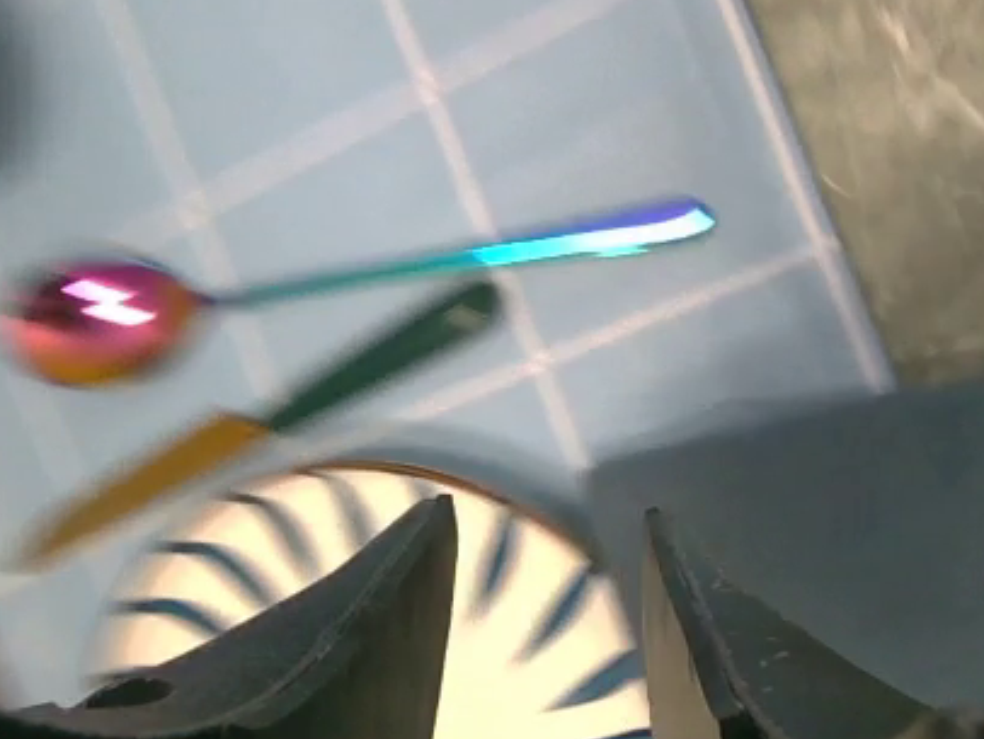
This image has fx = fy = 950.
[request] Name the horizontal side of the gripper, as seen in the picture, where the spoon near (347, 270) is.
[reply] Left.
[request] Down or up in the picture: which way must the light blue checked placemat near (420, 69) go to end up at the spoon near (347, 270)?
[reply] Down.
[request] would moving the gripper left put more distance between it and the light blue checked placemat near (420, 69)?
[reply] No.
[request] do the fingertips undershoot the spoon near (347, 270) when the gripper goes 20 cm forward?
[reply] No.
[request] Quick check: if the gripper pushes 40 cm straight ahead, do the fingertips go beyond the light blue checked placemat near (420, 69)?
[reply] Yes.
